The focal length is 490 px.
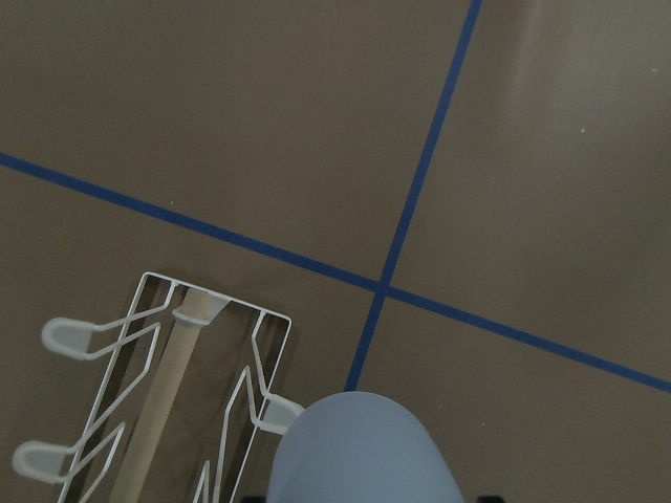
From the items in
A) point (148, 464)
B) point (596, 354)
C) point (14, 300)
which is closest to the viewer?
point (148, 464)

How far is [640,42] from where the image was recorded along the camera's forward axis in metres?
0.483

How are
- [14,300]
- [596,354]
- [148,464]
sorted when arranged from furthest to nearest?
[596,354]
[14,300]
[148,464]

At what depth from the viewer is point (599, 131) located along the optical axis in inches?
18.67

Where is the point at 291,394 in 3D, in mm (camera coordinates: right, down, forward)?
(-39, 125, 432)

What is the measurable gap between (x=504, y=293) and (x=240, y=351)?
0.249m

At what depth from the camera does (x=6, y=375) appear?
404mm

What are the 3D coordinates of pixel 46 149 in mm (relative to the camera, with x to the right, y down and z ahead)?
(-246, -89, 413)

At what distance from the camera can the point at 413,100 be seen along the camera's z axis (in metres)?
0.453

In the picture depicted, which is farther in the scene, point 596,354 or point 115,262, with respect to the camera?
point 596,354

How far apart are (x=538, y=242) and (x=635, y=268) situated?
0.343ft

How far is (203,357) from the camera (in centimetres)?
42.3

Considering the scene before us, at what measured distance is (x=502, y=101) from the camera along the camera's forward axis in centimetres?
46.3

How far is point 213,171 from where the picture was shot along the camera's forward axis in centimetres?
42.9

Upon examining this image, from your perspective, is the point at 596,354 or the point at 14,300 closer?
the point at 14,300

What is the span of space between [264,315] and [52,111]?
9.92 inches

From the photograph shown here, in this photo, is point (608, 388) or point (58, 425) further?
point (608, 388)

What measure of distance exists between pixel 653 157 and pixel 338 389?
0.383m

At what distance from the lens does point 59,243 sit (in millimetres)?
412

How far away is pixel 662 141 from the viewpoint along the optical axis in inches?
18.99

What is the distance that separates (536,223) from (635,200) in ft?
0.352

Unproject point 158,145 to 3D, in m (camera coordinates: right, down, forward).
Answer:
(-0.154, -0.095, 0.424)

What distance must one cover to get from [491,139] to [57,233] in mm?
397
